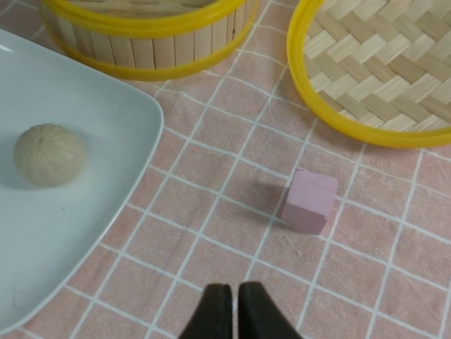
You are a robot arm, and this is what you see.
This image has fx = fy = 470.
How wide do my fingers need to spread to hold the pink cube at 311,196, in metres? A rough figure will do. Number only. 0.03
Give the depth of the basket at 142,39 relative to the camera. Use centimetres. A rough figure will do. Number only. 41
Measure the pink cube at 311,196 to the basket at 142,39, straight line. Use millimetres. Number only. 197
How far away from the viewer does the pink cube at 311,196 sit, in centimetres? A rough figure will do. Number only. 35
